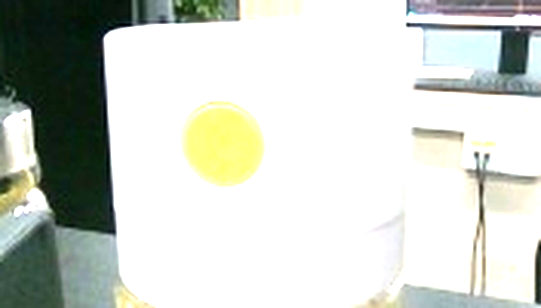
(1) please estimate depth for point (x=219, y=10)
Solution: 467.6cm.
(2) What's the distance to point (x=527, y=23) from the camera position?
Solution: 168.1cm.
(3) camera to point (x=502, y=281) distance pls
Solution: 148.6cm.
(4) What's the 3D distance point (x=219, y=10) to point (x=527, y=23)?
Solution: 322.0cm.
